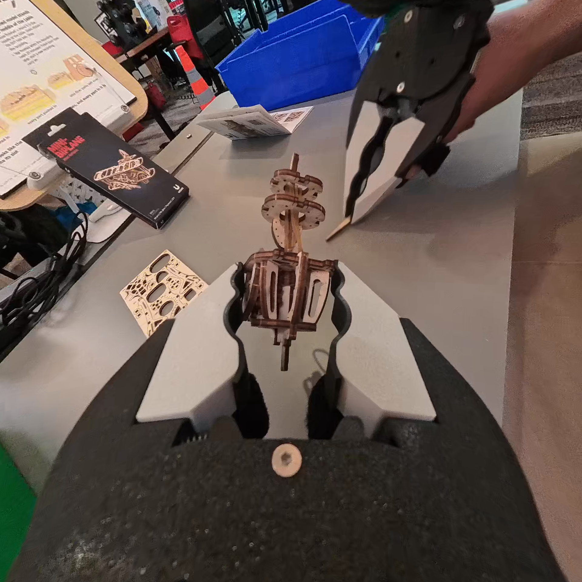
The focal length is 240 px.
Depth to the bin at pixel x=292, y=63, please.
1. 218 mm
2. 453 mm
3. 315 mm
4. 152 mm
2
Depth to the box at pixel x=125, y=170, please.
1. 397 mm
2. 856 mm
1
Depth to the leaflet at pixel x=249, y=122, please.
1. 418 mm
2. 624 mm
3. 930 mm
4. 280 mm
1
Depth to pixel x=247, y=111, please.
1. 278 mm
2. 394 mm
2
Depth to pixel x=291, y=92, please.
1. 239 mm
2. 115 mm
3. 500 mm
3
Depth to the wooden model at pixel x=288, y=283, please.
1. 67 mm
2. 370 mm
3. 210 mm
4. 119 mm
4
